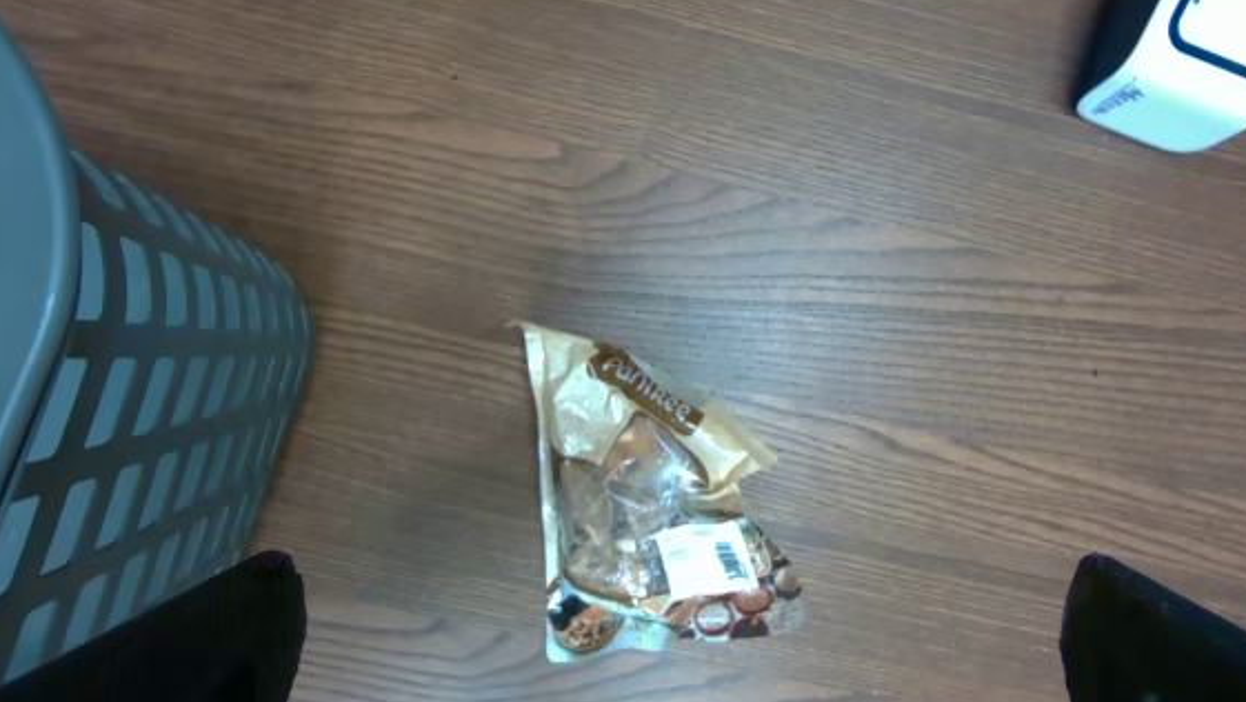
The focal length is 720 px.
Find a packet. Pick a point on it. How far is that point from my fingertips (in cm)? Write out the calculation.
Where the fingertips would meet: at (667, 595), depth ≈ 9.5 cm
Packet: at (667, 572), depth ≈ 42.5 cm
Ahead = object depth - fingertip depth = 42.5 - 9.5 = 33.0 cm
Right of the fingertips ≈ -0.4 cm
Down from the fingertips ≈ 10.3 cm
Distance = sqrt(ahead^2 + right^2 + down^2) = sqrt(33.0^2 + (-0.4)^2 + 10.3^2) = 34.6 cm
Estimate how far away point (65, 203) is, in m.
0.149
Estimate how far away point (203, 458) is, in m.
0.287
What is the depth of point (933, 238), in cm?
44.7
